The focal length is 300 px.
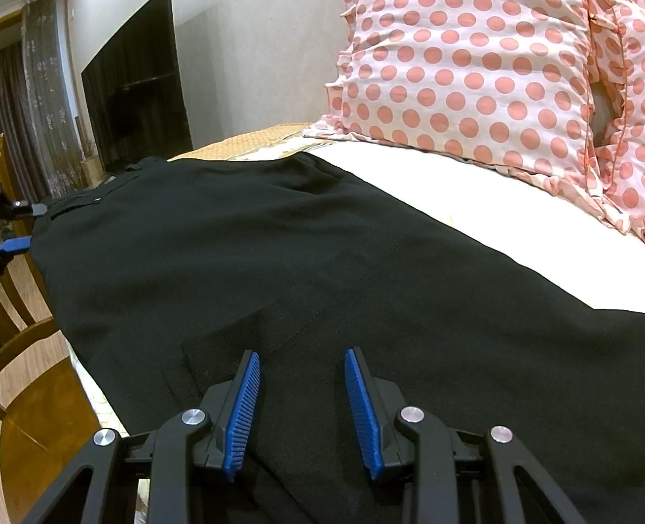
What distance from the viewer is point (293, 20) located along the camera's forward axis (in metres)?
0.55

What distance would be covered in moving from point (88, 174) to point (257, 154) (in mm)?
2081

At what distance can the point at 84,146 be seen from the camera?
6.952ft

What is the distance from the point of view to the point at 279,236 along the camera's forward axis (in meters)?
0.20

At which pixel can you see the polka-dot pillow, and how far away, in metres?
(476, 60), 0.310 metres

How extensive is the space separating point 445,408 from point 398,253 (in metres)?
0.10

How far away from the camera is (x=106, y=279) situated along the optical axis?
16.8 cm

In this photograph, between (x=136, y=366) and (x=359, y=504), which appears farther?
(x=136, y=366)

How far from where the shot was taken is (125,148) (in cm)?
101.8

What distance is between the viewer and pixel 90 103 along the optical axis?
1077 millimetres

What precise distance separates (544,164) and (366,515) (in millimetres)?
412

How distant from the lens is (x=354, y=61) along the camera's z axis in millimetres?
433

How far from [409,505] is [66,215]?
391mm

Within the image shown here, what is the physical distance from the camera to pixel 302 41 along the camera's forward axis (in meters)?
0.57

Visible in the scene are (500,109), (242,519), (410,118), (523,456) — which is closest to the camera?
(523,456)

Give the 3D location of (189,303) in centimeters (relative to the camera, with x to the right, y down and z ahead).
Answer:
(-7.2, 2.2, 15.4)

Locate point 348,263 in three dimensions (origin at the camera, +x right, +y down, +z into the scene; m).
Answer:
(0.015, 0.001, 0.176)

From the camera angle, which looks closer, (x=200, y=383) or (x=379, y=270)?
(x=200, y=383)
